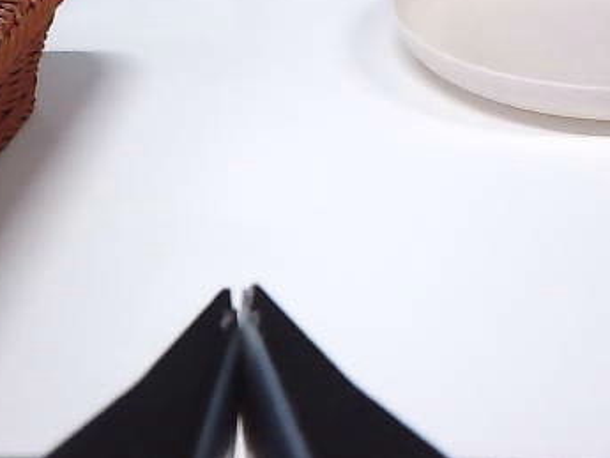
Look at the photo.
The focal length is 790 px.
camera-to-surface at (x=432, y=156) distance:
14.0 inches.
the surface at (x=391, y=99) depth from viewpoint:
15.6 inches.
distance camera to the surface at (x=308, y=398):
3.7 inches.
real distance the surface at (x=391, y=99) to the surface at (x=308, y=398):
12.5 inches.
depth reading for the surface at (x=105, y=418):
3.5 inches.
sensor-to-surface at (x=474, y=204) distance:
12.9 inches.
